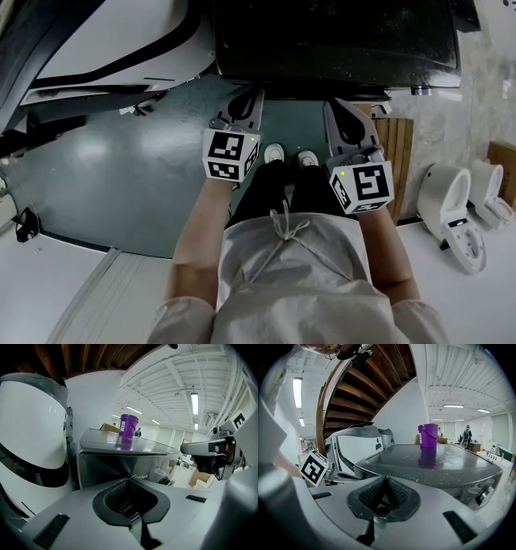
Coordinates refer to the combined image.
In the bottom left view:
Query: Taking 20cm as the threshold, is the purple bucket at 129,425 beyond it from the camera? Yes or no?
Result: yes
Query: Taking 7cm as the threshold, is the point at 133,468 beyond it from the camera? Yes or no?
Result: yes
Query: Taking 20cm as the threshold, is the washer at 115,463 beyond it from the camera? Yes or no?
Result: no
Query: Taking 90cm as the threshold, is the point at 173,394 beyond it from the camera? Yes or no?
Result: yes
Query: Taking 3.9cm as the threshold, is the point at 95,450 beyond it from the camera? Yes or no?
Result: yes
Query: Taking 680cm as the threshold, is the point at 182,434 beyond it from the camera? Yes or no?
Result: no
